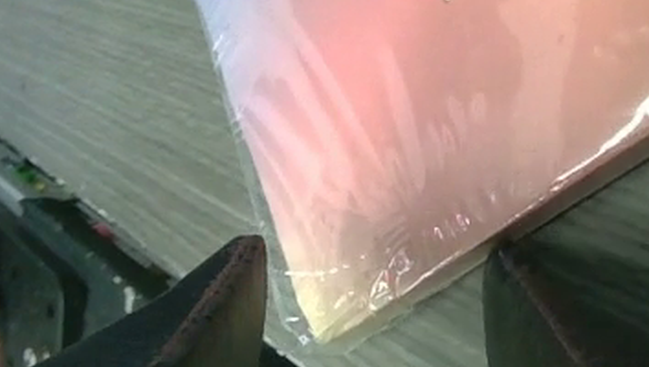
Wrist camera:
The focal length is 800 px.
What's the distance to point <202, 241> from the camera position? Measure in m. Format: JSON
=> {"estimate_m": 0.24}
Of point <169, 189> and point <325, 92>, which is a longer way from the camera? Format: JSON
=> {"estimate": "point <169, 189>"}
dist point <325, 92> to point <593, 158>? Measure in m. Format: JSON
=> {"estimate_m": 0.07}
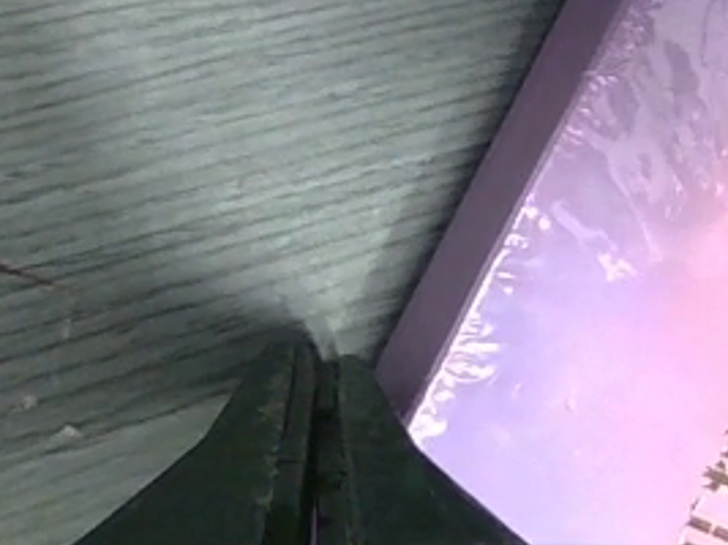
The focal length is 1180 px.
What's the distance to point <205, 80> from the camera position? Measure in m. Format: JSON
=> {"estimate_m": 0.13}
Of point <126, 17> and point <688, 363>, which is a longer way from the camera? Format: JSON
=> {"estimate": "point <688, 363>"}
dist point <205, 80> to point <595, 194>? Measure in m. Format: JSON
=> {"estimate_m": 0.05}
